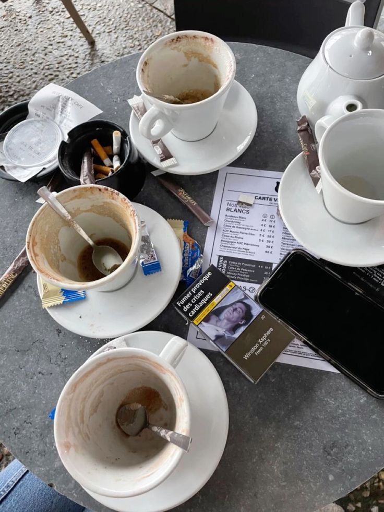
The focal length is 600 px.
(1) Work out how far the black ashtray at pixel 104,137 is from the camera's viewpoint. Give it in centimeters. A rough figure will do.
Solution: 57 centimeters
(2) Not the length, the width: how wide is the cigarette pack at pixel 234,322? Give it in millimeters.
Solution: 50 millimeters
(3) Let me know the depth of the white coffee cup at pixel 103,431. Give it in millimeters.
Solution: 464 millimeters
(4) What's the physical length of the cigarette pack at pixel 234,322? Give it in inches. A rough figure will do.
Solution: 4 inches
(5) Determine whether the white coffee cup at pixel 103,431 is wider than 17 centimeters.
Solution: No
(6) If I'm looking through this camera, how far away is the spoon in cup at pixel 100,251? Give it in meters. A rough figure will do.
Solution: 0.53 meters
